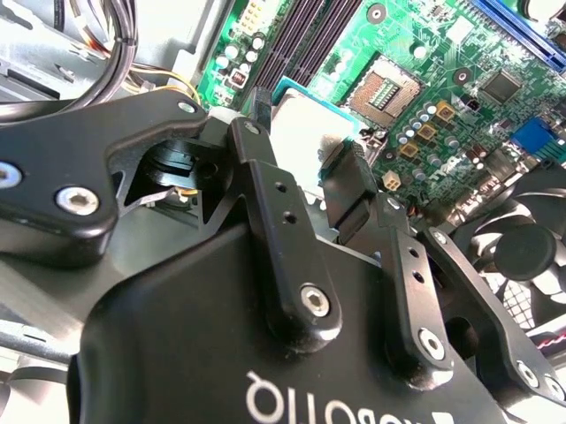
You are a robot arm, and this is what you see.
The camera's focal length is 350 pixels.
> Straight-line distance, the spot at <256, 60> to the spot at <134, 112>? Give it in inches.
It comes to 6.3 in.
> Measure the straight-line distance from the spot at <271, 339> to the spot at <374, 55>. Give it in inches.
Around 8.6 in, point to point.
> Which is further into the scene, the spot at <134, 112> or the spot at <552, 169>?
I think the spot at <552, 169>.
